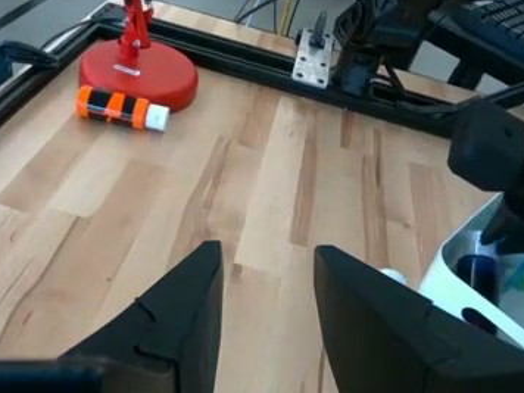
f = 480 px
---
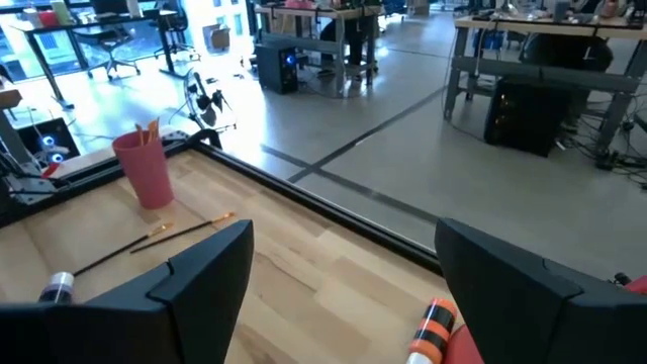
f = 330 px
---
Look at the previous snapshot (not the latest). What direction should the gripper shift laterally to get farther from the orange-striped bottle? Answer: right
